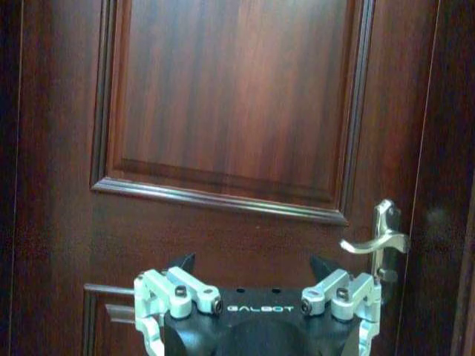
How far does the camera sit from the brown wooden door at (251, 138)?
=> around 41.3 cm
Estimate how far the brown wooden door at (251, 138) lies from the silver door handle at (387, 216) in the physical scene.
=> around 25.6 cm
